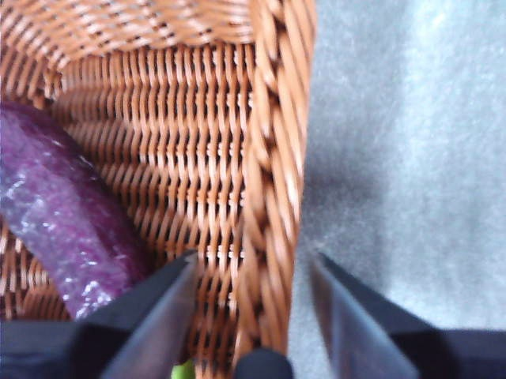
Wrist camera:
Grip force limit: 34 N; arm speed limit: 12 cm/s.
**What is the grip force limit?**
The grip force limit is 34 N.

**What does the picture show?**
A gripper's dark fingers straddle the rim of a brown wicker basket holding a shiny purple, eggplant-like object, beside a grey surface.

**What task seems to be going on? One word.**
Grasping

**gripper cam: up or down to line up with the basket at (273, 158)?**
Up.

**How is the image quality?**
Soft, with blurry gripper fingers

